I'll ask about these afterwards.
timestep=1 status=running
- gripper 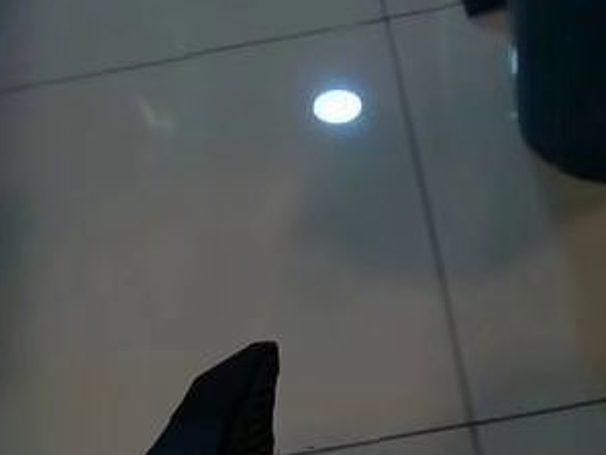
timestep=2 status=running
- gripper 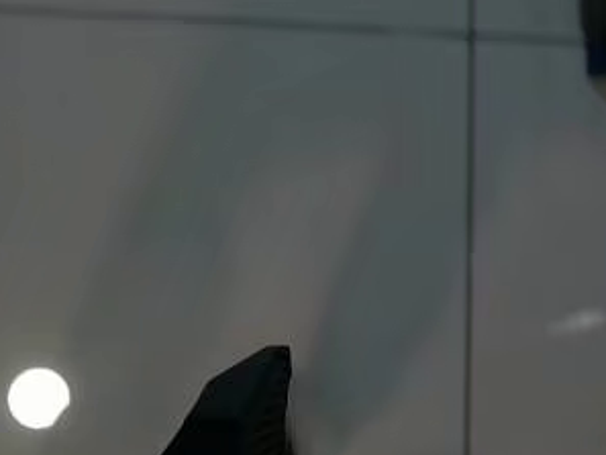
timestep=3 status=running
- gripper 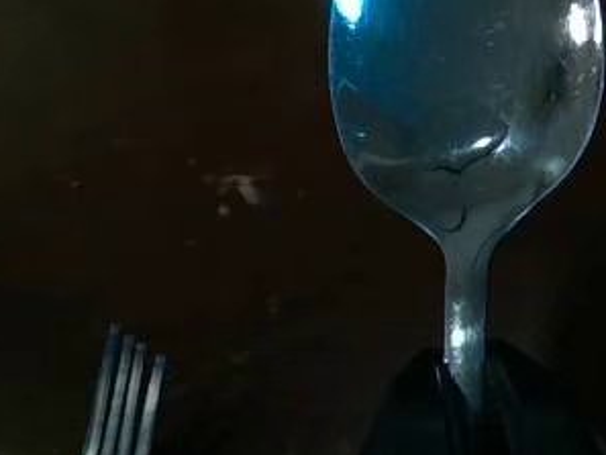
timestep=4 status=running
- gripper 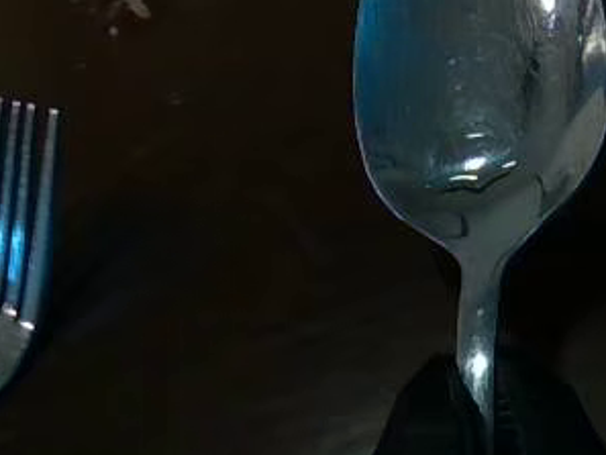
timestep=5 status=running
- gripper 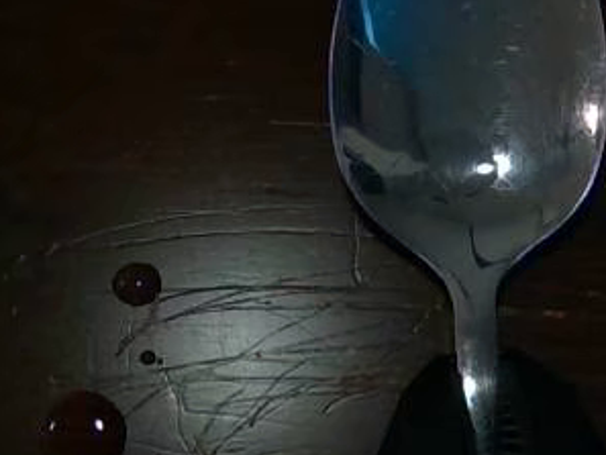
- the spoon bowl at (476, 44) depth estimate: 109 mm
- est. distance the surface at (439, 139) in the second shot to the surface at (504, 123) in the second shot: 57 mm
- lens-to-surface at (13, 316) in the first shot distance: 958 mm
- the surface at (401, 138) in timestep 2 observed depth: 682 mm
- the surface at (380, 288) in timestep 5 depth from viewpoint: 111 mm
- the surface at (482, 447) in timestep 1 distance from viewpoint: 753 mm
